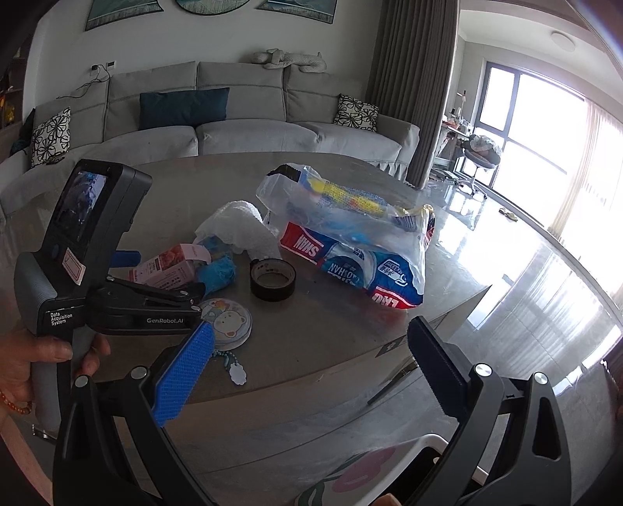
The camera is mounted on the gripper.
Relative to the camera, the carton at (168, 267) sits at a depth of 20.5 cm.
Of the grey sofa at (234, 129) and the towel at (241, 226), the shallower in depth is the towel.
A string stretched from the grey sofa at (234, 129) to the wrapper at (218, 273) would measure 127.1 cm.
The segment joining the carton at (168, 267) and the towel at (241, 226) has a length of 10.3 cm.
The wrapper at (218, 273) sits 23.7 cm from the camera.
